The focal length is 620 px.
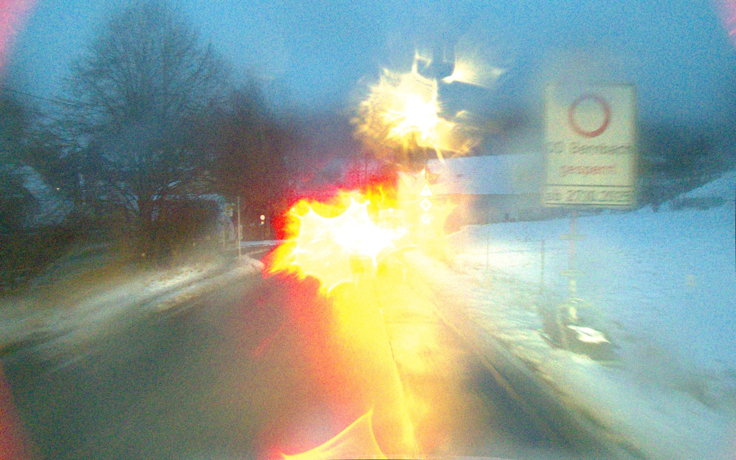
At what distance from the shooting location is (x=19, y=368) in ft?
23.9

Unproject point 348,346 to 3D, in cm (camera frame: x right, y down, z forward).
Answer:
(-34, 149, 802)

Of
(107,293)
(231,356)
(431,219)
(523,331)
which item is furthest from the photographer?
(431,219)

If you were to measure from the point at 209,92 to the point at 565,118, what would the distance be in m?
23.8

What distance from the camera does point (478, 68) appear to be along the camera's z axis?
8.27 metres

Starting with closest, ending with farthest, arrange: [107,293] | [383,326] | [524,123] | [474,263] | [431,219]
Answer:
1. [524,123]
2. [383,326]
3. [107,293]
4. [474,263]
5. [431,219]

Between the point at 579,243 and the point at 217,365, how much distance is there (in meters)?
23.4

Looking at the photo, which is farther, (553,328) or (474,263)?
(474,263)

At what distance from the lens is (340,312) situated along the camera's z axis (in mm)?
11189

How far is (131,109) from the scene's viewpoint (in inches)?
1133

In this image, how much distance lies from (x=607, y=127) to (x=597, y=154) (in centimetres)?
37

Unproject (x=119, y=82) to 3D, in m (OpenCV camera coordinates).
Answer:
(-10.64, -5.73, 25.86)

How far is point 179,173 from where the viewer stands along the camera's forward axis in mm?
29304

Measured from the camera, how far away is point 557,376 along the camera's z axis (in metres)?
6.45

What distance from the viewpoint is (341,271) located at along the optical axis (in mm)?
21460

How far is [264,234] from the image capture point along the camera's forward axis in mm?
59175

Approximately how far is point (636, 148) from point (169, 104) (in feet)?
79.1

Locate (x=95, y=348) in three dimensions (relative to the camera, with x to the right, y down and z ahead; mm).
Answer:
(-3852, 1613, 8569)

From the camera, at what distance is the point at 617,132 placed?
325 inches

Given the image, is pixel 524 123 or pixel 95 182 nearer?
pixel 524 123

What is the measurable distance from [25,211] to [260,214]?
4744 cm

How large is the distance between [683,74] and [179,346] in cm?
746

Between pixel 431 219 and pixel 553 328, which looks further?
pixel 431 219
